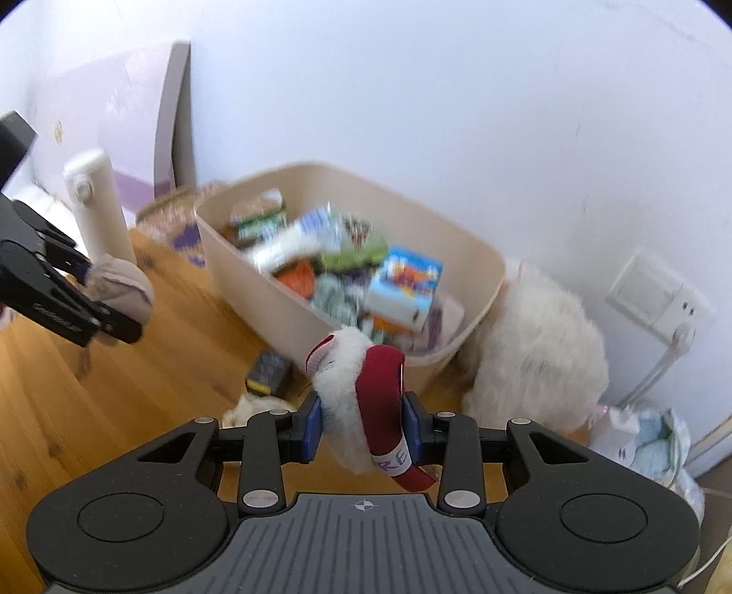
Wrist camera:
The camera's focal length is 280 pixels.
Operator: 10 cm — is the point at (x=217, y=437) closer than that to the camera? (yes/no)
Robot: yes
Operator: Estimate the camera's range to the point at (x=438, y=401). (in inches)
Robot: 10.3 in
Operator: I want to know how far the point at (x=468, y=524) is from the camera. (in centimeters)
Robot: 4.1 cm
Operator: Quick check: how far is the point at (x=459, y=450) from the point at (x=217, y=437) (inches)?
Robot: 2.9 in
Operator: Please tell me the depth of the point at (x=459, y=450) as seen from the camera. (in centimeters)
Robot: 6.7 cm
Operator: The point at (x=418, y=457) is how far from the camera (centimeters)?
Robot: 8.1 cm
